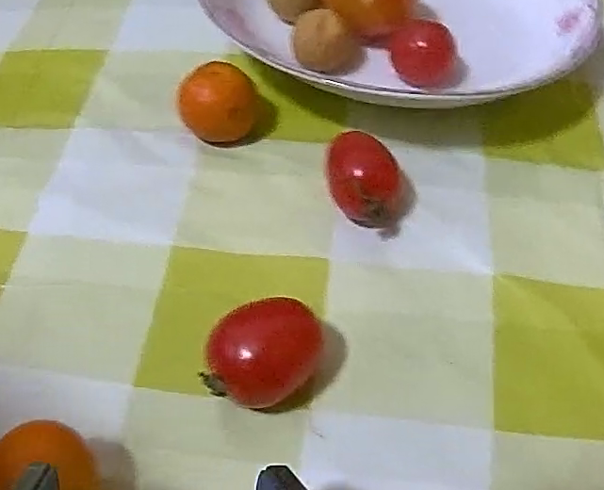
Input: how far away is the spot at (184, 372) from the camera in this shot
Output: Roughly 21.6 cm.
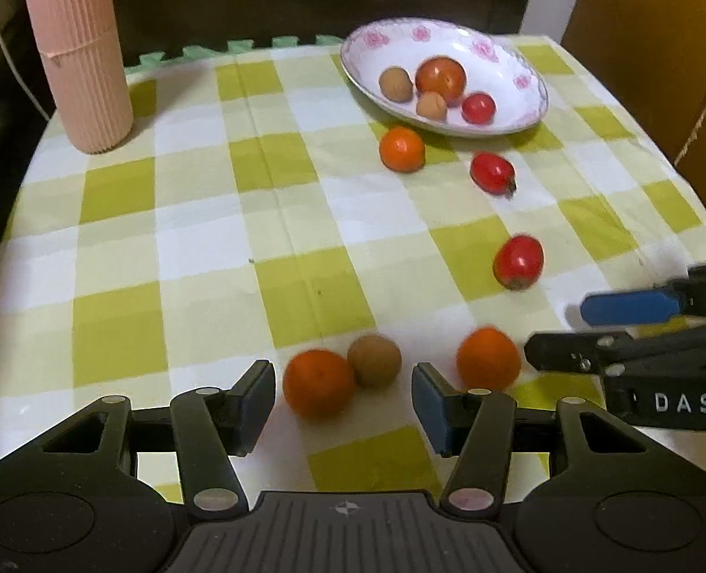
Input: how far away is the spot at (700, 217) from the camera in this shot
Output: Roughly 31.5 cm.
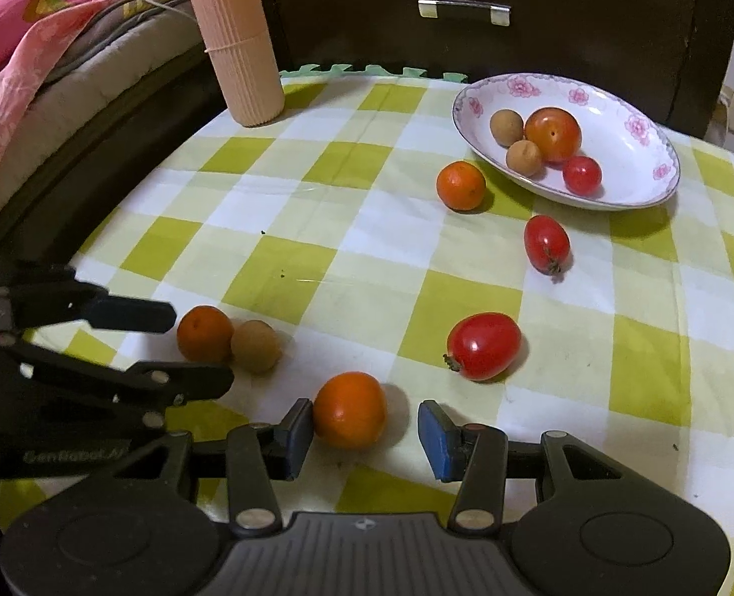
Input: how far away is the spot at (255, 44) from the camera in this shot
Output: Roughly 26.5 cm.
